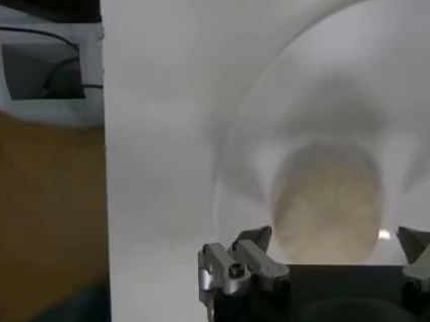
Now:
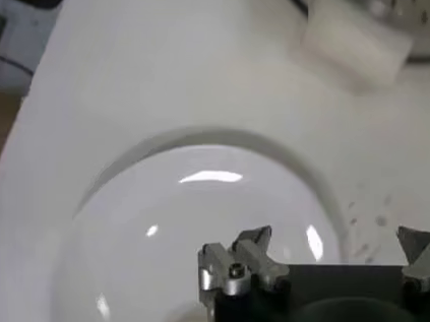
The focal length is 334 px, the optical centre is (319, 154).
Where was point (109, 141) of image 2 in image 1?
[220, 61]
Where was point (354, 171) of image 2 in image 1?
out of view
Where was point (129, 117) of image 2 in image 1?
[233, 19]
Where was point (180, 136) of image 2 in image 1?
[308, 22]
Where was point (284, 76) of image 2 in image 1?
out of view
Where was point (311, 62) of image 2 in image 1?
out of view
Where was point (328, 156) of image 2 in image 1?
out of view
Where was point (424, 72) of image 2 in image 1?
out of view
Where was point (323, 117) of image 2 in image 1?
out of view
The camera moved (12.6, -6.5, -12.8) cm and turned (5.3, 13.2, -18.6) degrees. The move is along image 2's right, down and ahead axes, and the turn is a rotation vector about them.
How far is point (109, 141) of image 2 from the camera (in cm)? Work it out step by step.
In image 1: (220, 61)
Lens distortion: small
With the camera's turn undone = (220, 61) rotated by (-5.3, -13.2, 18.6) degrees = (168, 45)
Parallax in y = 45 - 141 = -96 px
Pixels from centre = 45 - 154 = -109 px
Depth = (focal length × move down - pixels from centre × move ahead) / parallax = (334 × (-6.5) - (-109) × (-12.8)) / (-96) = (-2171 - 1395.2) / (-96) = -3566.2 / (-96) = 37.1 cm
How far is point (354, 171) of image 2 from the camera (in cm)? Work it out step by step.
In image 1: out of view, so can't triangulate
Estimated depth ≈ 45.0 cm
